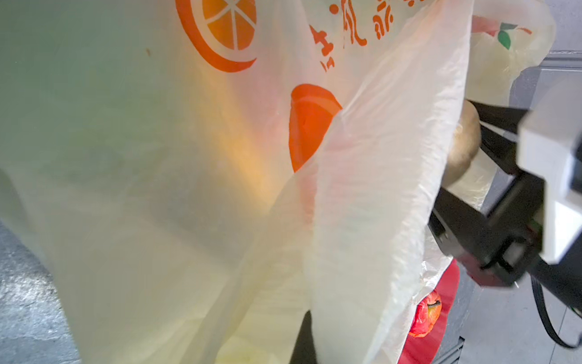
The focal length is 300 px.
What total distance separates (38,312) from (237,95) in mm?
141

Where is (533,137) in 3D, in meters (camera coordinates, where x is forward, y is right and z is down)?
(0.103, 0.092, -0.016)

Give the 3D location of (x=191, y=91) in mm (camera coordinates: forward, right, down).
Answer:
(161, -51, -45)

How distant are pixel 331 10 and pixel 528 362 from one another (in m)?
0.91

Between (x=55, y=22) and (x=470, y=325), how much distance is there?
3.196 ft

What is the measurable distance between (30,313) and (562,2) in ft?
2.76

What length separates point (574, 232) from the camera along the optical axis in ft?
0.46

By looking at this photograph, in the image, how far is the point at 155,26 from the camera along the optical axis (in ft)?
0.48

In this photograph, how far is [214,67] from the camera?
0.539 feet

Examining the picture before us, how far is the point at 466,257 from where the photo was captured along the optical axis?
163 millimetres

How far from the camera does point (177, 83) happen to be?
15.7 cm

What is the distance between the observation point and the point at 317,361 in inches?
2.83

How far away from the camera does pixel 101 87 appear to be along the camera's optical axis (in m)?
0.14

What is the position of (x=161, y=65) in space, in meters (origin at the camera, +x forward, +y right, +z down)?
(0.151, -0.062, -0.054)

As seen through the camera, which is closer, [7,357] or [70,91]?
[70,91]

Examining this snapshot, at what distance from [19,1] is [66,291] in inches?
4.71

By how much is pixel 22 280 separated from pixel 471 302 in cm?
89.5

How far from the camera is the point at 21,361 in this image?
170 millimetres

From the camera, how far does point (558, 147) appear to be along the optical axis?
9.5 centimetres
